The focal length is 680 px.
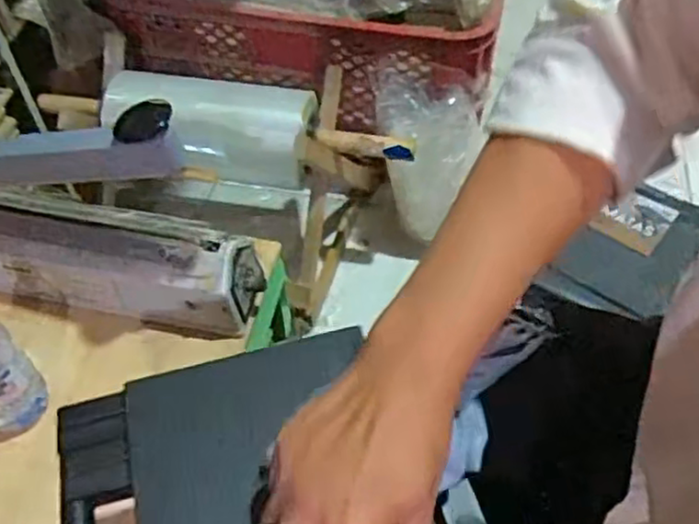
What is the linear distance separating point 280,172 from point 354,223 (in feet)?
0.747

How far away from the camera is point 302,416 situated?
1.121ft

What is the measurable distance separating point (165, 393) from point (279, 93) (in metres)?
0.577

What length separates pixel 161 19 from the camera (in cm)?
101.0

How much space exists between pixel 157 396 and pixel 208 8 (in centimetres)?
74.7

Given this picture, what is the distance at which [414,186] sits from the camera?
0.984 metres

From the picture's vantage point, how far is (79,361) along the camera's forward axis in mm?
619

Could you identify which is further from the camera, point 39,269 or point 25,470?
point 39,269

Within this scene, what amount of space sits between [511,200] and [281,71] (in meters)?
0.805

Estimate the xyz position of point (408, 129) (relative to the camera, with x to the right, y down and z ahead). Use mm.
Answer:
(84, -189, 973)

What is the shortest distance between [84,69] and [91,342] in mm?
510

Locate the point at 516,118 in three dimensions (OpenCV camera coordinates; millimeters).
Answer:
(83, -71, 342)

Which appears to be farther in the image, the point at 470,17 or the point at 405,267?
the point at 405,267

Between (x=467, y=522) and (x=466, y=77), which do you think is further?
(x=466, y=77)

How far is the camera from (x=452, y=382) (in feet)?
1.063

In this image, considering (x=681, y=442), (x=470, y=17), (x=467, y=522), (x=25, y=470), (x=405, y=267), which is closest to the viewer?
(x=681, y=442)

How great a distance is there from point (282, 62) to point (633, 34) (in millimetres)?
801

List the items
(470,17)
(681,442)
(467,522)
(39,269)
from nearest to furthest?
(681,442) → (467,522) → (39,269) → (470,17)

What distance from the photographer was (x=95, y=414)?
0.424 metres

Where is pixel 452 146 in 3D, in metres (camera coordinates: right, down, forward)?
(0.146, -0.163, 0.970)

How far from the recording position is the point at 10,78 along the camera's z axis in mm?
868

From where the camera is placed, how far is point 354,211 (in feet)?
3.716

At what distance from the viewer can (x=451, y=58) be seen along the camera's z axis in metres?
0.985
